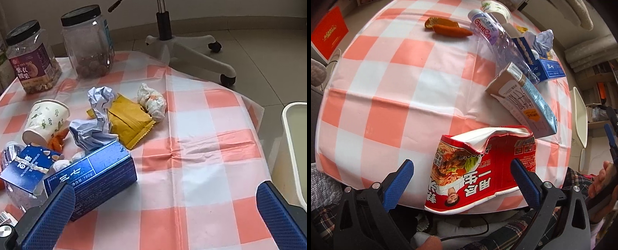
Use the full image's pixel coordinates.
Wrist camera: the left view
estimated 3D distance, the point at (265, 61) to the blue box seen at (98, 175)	99.1 centimeters
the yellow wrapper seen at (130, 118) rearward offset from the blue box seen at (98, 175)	11.9 centimeters
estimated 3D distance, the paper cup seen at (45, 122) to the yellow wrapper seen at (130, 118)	14.6 centimeters
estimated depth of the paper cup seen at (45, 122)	34.9 centimeters
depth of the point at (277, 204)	8.2 centimeters
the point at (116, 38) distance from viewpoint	133.0 centimeters
